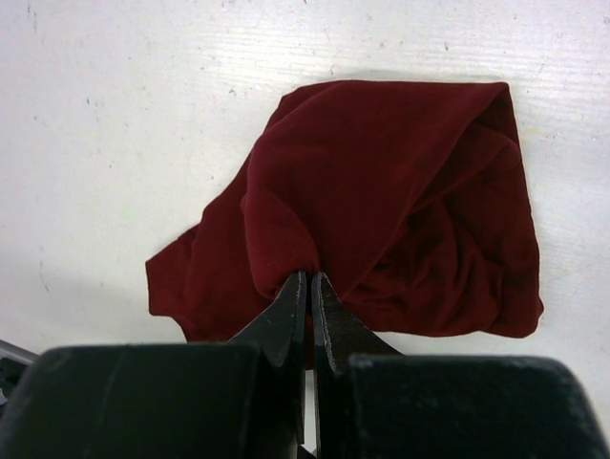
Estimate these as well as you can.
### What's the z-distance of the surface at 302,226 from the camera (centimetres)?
17.7 centimetres.

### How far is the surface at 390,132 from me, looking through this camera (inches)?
8.7 inches.

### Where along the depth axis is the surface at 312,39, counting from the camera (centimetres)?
27.7 centimetres.

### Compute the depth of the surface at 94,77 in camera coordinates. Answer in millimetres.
353 millimetres.

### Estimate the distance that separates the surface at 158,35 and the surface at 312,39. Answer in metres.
0.137 metres.

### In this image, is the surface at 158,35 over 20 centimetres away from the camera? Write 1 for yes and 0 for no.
1

